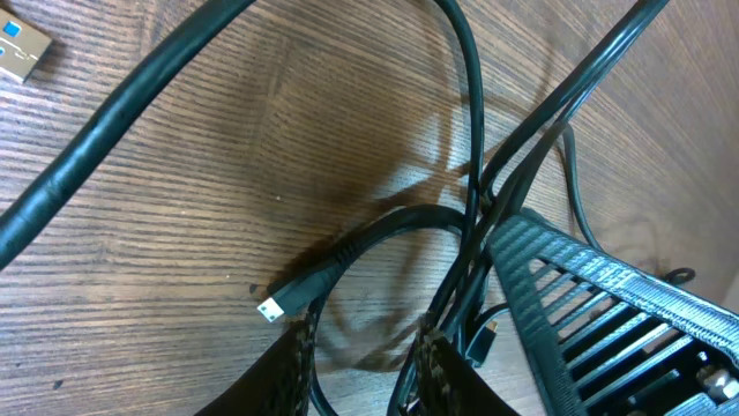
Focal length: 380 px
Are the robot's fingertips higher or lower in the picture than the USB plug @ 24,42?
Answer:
lower
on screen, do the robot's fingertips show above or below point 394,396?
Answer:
above
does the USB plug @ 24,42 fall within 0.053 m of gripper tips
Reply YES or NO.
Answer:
NO
